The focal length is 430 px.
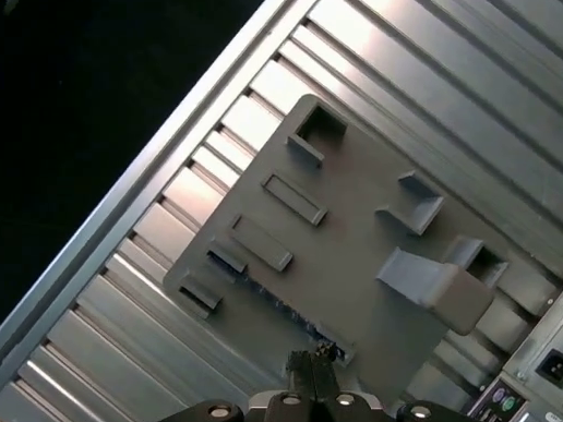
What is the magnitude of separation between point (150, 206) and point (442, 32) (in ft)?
0.973

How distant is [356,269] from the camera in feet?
1.193

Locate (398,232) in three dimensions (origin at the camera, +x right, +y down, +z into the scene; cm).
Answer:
(9.8, 1.8, 36.2)

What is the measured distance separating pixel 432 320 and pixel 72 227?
1.058 m

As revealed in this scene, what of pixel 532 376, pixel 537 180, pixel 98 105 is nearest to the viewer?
pixel 532 376

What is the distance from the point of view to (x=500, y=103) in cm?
37.0

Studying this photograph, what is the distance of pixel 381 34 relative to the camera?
372 mm

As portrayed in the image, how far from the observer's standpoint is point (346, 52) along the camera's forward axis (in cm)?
37.4

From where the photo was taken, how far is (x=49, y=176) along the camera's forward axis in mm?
1170

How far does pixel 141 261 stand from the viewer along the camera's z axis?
37.3 centimetres

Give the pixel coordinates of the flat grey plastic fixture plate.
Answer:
[349, 260]

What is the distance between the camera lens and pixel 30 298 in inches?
14.62

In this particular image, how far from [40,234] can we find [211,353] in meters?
0.997

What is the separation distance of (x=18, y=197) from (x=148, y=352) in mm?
1018

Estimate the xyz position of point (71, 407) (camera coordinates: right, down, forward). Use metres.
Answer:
(-0.180, 0.168, 0.371)

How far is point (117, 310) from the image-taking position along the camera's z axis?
0.372 metres

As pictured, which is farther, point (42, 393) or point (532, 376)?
point (42, 393)
